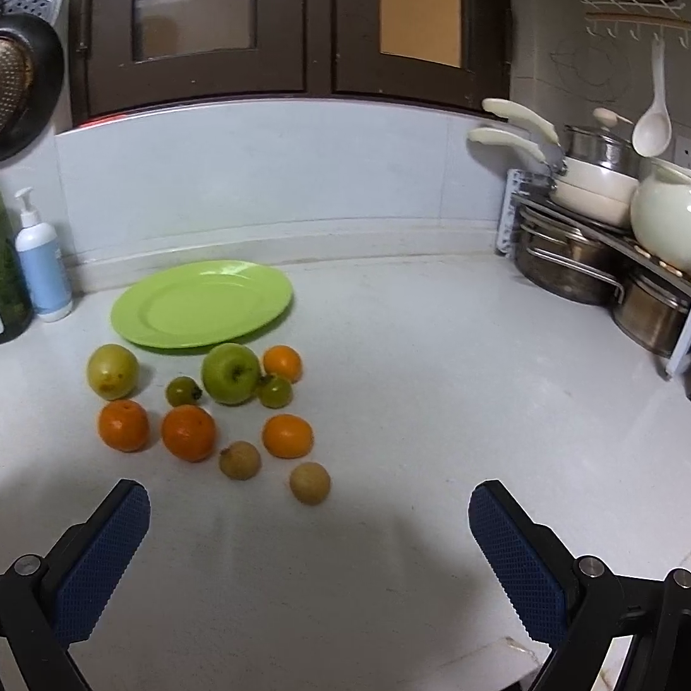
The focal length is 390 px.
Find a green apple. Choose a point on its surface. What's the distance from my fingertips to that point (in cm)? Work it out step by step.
Where the fingertips would meet: at (312, 473), depth: about 12.9 cm
Green apple: at (232, 371), depth: about 30.1 cm
Ahead = object depth - fingertip depth = 30.1 - 12.9 = 17.2 cm
Right of the fingertips: about -6.1 cm
Down from the fingertips: about -3.2 cm
Distance = sqrt(ahead^2 + right^2 + down^2) = sqrt(17.2^2 + (-6.1)^2 + (-3.2)^2) = 18.5 cm
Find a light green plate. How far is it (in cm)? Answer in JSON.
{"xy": [203, 305], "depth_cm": 45.9}
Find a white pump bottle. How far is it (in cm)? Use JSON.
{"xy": [42, 267], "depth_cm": 40.2}
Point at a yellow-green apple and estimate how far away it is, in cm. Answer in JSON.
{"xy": [113, 371], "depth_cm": 30.1}
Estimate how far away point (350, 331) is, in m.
0.418
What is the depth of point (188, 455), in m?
0.259
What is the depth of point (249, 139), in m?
0.465
